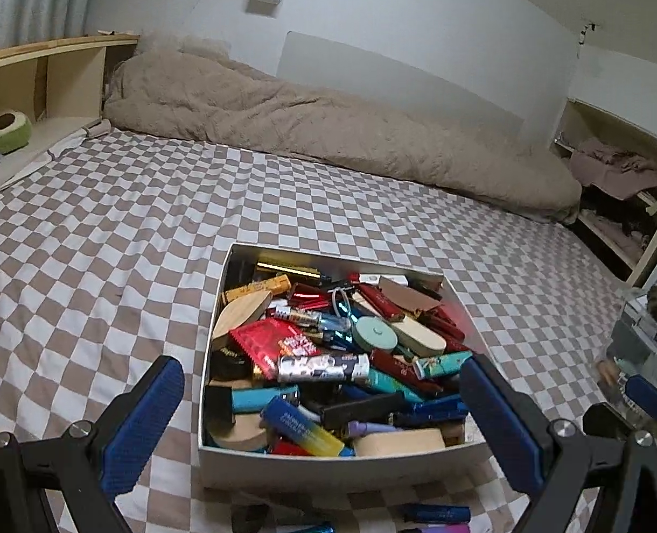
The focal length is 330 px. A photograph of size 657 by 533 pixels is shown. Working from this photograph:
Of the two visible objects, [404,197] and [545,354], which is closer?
[545,354]

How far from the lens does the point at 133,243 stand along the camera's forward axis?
0.487 meters

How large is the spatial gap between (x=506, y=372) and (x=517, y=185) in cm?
89.3

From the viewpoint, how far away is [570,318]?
669mm

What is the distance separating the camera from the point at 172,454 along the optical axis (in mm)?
260

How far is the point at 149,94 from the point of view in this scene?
0.813 meters

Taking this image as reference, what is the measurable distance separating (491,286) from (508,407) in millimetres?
703

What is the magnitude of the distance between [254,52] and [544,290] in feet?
4.152

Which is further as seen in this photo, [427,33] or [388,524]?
[427,33]

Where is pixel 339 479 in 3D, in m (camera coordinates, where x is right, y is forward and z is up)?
(0.011, 0.240, -0.182)

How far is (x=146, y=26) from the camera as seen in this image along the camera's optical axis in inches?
35.19

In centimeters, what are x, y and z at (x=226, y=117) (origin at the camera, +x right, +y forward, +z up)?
(-31.3, 92.1, 46.4)

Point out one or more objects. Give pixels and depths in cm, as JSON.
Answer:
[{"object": "beige duvet", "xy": [322, 132], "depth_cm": 100.7}, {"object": "dark blue lighter", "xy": [435, 514], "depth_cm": 26.1}, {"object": "white box", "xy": [322, 469], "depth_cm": 21.8}]

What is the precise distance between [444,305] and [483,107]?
4.111 ft

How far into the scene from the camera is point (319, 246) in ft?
2.097

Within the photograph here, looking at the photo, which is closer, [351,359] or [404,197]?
[351,359]

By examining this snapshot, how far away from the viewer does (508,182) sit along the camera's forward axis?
1.087m

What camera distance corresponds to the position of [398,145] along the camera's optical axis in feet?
3.377
